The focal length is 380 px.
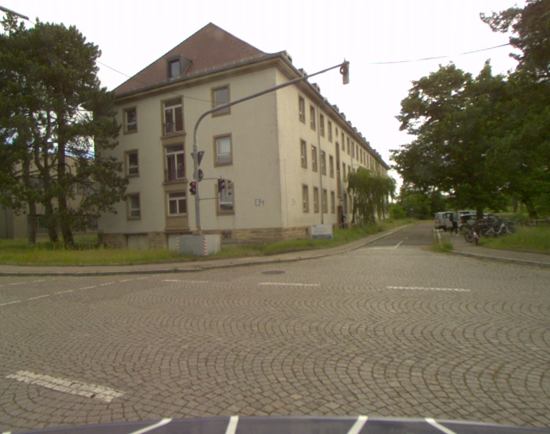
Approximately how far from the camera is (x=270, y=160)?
25297 millimetres

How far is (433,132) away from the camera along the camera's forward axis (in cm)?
2790

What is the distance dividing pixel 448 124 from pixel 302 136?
9866 mm

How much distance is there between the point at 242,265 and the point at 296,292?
6.30 metres

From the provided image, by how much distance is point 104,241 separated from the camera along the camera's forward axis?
31.0 metres

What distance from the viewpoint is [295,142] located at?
28025mm

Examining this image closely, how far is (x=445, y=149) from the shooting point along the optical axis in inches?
1077

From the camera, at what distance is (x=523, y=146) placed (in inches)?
548

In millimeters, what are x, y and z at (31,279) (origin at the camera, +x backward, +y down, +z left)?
(-12971, 2289, 8929)

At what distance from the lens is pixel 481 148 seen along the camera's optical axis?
86.4ft

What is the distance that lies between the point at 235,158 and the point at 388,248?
38.5ft

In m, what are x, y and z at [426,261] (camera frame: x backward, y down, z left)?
(-14.46, 1.65, -5.37)

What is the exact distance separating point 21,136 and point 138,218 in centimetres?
1031

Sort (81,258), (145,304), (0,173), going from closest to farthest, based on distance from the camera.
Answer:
(145,304) < (81,258) < (0,173)

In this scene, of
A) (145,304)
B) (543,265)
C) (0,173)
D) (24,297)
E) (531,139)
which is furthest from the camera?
(0,173)

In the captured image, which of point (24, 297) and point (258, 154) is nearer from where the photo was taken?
point (24, 297)

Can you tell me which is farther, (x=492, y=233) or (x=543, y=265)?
(x=492, y=233)

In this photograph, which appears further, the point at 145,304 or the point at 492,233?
the point at 492,233

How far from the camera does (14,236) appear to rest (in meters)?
33.6

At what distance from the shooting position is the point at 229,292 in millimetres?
8872

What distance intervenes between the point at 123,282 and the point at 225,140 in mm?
16640

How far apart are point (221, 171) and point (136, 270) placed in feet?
45.2

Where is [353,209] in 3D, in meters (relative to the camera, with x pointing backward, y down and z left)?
(-43.05, -0.76, -8.37)
